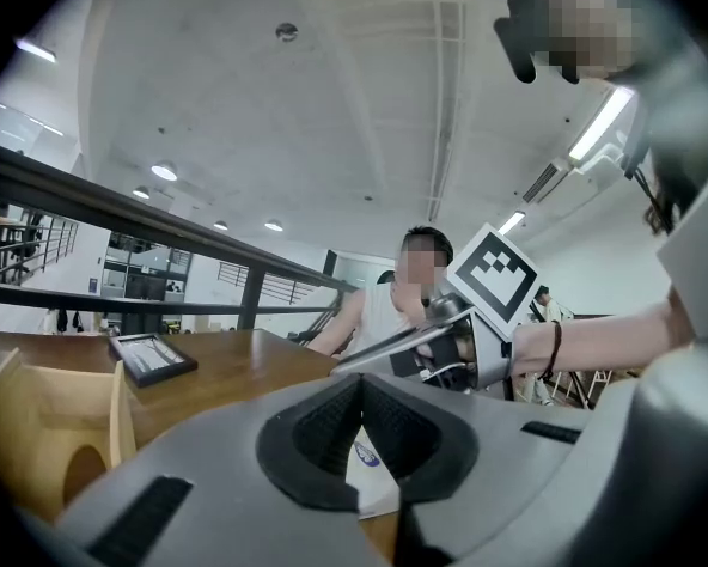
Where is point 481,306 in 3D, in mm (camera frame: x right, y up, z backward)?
(85, -16, -105)

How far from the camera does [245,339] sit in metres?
0.447

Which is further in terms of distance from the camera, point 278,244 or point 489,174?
point 278,244

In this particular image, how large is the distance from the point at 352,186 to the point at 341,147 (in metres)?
1.095

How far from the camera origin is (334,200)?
459.6 centimetres

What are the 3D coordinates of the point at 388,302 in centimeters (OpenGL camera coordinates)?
(13.7, -7.5, -71.7)

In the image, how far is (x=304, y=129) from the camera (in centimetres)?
246.3

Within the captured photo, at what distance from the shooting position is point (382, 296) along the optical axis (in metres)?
0.739

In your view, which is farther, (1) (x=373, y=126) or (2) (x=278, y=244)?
(2) (x=278, y=244)

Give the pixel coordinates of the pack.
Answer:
[377, 483]

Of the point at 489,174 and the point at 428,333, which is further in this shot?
the point at 489,174

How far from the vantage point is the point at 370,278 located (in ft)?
19.709

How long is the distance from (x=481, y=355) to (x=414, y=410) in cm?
7.2

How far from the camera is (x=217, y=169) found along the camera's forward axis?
3.589 m

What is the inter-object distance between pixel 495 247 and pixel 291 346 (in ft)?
1.735

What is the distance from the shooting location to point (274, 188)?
4.366 meters

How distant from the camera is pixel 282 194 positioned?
4.602 metres

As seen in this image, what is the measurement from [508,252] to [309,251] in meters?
6.352
